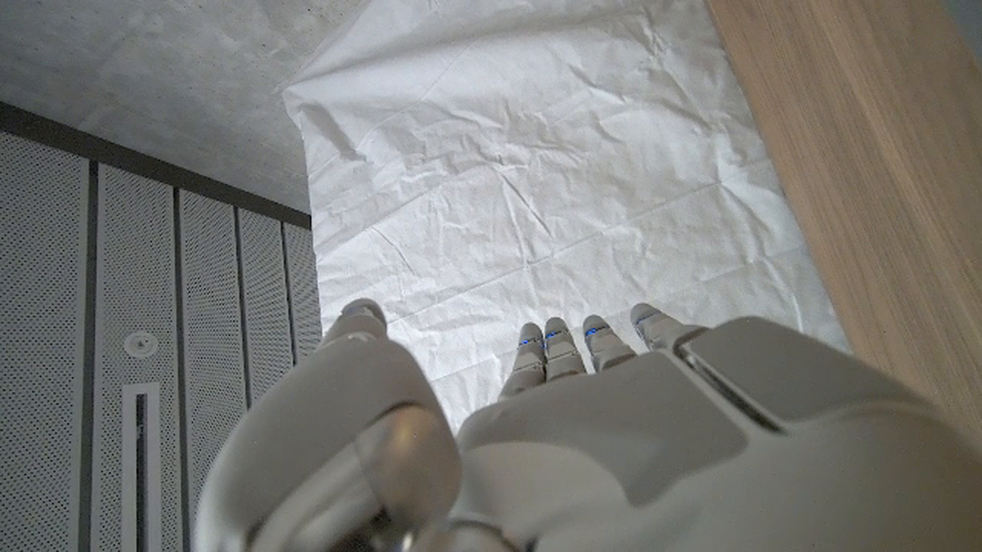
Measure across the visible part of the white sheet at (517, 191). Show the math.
Physical size ≈ 83.9 cm
Opposite edges: (313, 232), (762, 143)
Size in pixels = √((762 − 313)² + (232 − 143)²) = 458 px
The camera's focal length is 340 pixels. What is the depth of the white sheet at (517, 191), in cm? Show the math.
Depth = focal length × physical size ÷ size in pixels = 340 × 83.9 ÷ 458 = 62.3 cm
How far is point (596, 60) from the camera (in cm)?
55.1
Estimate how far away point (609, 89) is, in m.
0.542
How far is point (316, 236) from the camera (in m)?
0.778
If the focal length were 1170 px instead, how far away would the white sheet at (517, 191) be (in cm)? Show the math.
Depth = focal length × physical size ÷ size in pixels = 1170 × 83.9 ÷ 458 = 214.3 cm
